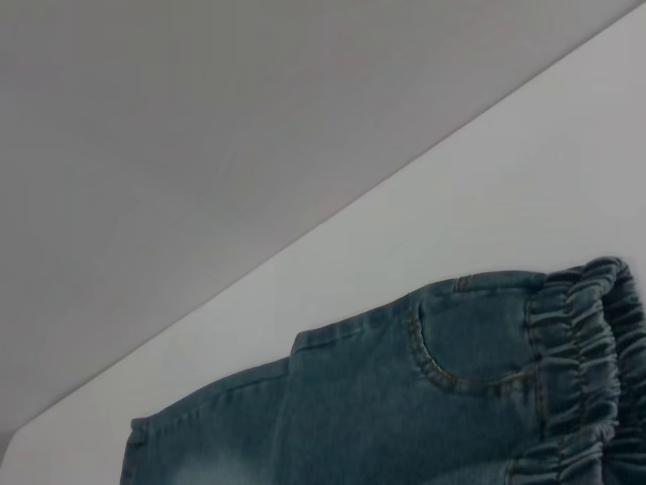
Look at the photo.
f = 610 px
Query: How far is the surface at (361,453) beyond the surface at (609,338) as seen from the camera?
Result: 3.6 inches
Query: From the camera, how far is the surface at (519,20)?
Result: 15.5 inches
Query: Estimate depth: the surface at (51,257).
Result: 22.2 inches
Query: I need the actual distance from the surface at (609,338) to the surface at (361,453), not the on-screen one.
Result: 6.6 inches
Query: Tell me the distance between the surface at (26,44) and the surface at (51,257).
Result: 9.4 inches
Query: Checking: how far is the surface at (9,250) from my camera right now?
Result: 21.7 inches
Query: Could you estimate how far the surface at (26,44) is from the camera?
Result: 14.9 inches
